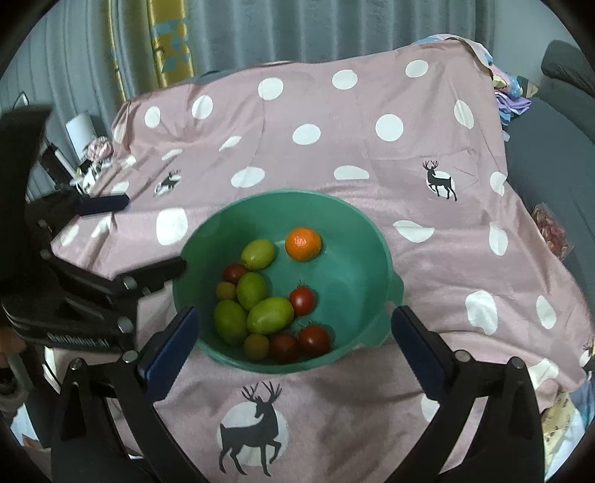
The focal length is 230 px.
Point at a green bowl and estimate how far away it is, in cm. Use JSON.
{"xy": [376, 238], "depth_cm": 21.5}
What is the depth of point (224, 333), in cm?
20.5
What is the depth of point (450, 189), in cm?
39.3
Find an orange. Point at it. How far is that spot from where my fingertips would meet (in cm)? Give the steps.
Where the fingertips would meet: pixel (300, 305), depth: about 12.9 cm
Orange: pixel (303, 243), depth: about 27.1 cm
Forward = object depth - fingertip depth = 27.1 - 12.9 = 14.2 cm
Right of the fingertips: about 0.4 cm
Down from the fingertips: about -3.5 cm
Straight-line distance = sqrt(forward^2 + right^2 + down^2) = sqrt(14.2^2 + 0.4^2 + (-3.5)^2) = 14.6 cm
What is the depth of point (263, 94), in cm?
51.8
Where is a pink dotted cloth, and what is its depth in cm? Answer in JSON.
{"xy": [335, 156], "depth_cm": 46.6}
